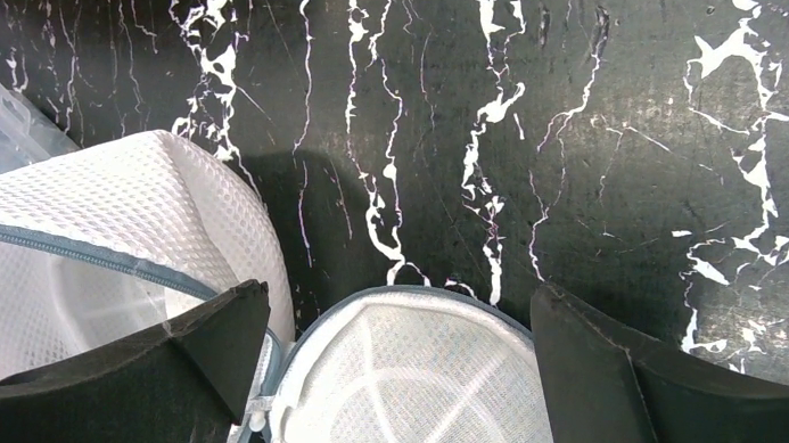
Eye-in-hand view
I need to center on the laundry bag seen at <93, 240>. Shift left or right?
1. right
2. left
2
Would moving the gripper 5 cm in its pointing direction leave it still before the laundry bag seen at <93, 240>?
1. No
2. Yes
1
